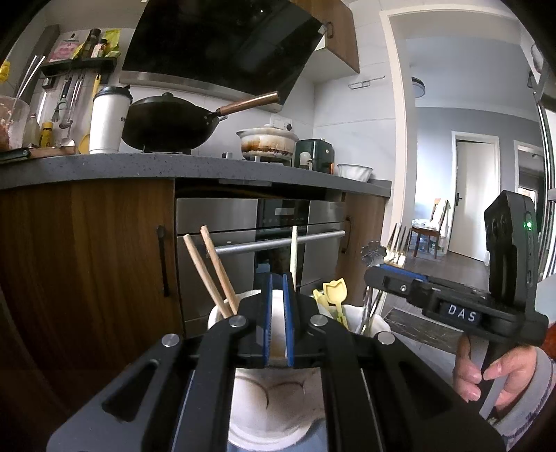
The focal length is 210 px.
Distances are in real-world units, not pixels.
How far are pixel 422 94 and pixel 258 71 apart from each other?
91.62 inches

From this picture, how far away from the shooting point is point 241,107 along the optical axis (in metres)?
0.504

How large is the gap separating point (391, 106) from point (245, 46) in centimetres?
83.4

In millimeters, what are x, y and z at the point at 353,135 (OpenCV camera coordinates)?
(476, -563, 1157)

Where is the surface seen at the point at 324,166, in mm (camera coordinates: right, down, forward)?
(292, -362, 1203)

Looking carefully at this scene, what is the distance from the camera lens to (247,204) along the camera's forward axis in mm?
508

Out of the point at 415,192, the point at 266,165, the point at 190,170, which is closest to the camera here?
the point at 190,170

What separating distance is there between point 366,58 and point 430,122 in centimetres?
265.8

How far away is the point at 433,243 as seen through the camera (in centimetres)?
258.1

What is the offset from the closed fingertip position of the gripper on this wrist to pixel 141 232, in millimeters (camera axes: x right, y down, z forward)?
(-258, -27, 224)

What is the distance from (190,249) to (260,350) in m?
0.085

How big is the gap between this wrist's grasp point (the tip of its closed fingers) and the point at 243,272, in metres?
0.420

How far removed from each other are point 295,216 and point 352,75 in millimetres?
1151

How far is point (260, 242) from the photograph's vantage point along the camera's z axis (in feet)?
1.662

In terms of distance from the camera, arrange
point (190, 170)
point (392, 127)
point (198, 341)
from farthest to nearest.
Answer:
point (392, 127), point (190, 170), point (198, 341)

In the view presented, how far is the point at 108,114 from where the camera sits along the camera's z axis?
0.855 feet

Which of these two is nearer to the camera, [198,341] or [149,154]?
[198,341]

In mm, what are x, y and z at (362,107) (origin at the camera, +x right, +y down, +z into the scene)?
(530, -729, 1072)

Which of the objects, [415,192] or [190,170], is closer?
[190,170]

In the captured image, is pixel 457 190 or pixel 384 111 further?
pixel 457 190

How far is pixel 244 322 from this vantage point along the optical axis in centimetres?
7.9

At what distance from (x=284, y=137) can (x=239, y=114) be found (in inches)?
16.16

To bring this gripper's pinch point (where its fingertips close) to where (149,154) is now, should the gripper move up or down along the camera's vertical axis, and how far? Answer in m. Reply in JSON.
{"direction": "up", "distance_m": 0.165}

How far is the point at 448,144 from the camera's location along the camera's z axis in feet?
7.850

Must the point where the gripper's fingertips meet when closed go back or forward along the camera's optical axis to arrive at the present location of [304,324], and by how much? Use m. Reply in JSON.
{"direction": "back", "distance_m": 0.049}

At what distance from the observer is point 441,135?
8.079 feet

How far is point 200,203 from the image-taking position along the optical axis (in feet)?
1.413
